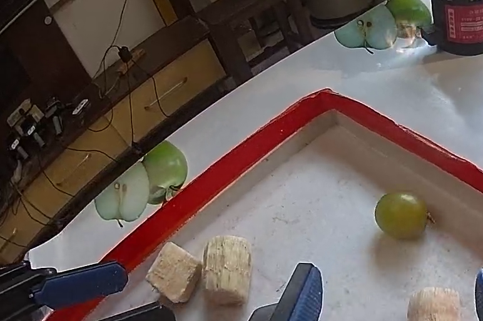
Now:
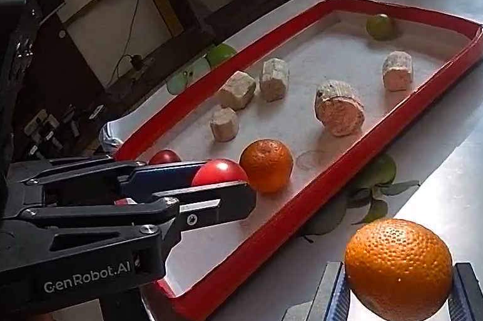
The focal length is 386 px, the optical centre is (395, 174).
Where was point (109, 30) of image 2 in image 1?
[98, 17]
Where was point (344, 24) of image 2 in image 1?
[344, 133]
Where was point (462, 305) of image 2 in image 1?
on the gripper
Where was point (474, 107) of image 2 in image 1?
out of view
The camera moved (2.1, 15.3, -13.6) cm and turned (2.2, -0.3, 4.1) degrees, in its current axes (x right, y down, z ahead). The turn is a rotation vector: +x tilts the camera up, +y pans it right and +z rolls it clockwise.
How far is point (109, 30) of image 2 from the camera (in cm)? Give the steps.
Match in image 1: (98, 17)
Lens distortion: too large to triangulate
Depth by eye ~ 152.5 cm
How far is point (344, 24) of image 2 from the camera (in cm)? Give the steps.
Match in image 1: (344, 133)
Lens distortion: too large to triangulate
Depth by eye ~ 40.1 cm
